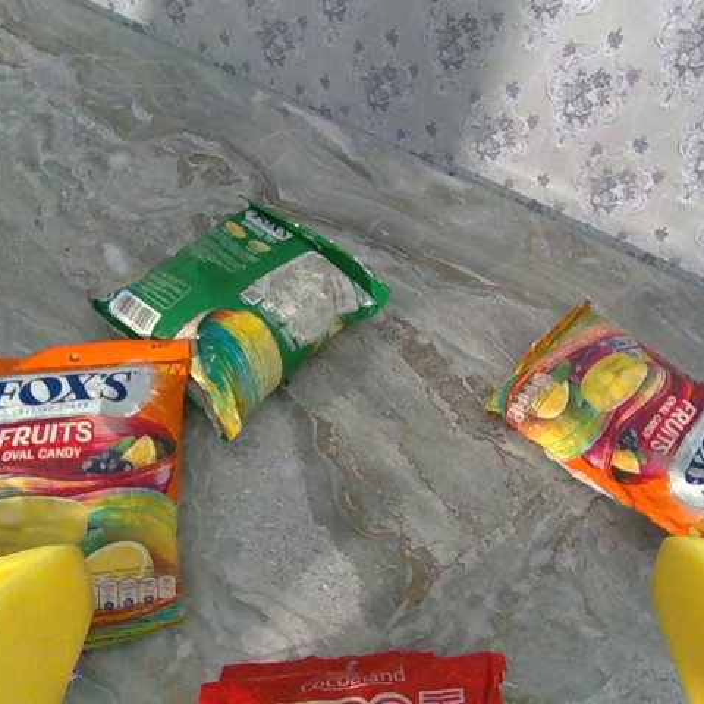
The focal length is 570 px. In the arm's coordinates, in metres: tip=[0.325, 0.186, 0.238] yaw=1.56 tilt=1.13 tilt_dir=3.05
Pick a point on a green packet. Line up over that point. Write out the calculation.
Green packet: at (263, 289)
Going straight down, the gripper lands: below the picture
Error right in the picture ≈ -0.036 m
Error up in the picture ≈ 0.223 m
Picture right, in the arm's axes = (cos(yaw), sin(yaw)) = (cos(1.56), sin(1.56)) = (0.011, 1.000)
Picture up, in the arm's axes = (-sin(yaw), cos(yaw)) = (-1.000, 0.011)
Move = error right × picture right + error up × picture up = -0.036 × (0.011, 1.000) + 0.223 × (-1.000, 0.011) = (-0.223, -0.034) m
New position = tip + move = (0.325, 0.186) + (-0.223, -0.034) = (0.102, 0.152) m
Distance to move = √((-0.223)² + (-0.034)²) = 0.226 m
Lined up already (within 0.02 m)? 0.226 ≥ 0.02, so no
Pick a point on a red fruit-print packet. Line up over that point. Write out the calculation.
Red fruit-print packet: at (392, 678)
Going straight down, the gripper lands: below the picture
Error right in the picture ≈ 0.036 m
Error up in the picture ≈ 0.010 m
Picture right, in the arm's axes = (cos(yaw), sin(yaw)) = (cos(1.56), sin(1.56)) = (0.011, 1.000)
Picture up, in the arm's axes = (-sin(yaw), cos(yaw)) = (-1.000, 0.011)
Move = error right × picture right + error up × picture up = 0.036 × (0.011, 1.000) + 0.010 × (-1.000, 0.011) = (-0.010, 0.036) m
New position = tip + move = (0.325, 0.186) + (-0.010, 0.036) = (0.315, 0.222) m
Distance to move = √((-0.010)² + 0.036²) = 0.037 m
Lined up already (within 0.02 m)? 0.037 ≥ 0.02, so no
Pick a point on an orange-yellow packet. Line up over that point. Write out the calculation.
Orange-yellow packet: at (640, 431)
Going straight down, the gripper lands: below the picture
Error right in the picture ≈ 0.203 m
Error up in the picture ≈ 0.152 m
Picture right, in the arm's axes = (cos(yaw), sin(yaw)) = (cos(1.56), sin(1.56)) = (0.011, 1.000)
Picture up, in the arm's axes = (-sin(yaw), cos(yaw)) = (-1.000, 0.011)
Move = error right × picture right + error up × picture up = 0.203 × (0.011, 1.000) + 0.152 × (-1.000, 0.011) = (-0.150, 0.205) m
New position = tip + move = (0.325, 0.186) + (-0.150, 0.205) = (0.175, 0.391) m
Distance to move = √((-0.150)² + 0.205²) = 0.254 m
Lined up already (within 0.02 m)? 0.254 ≥ 0.02, so no
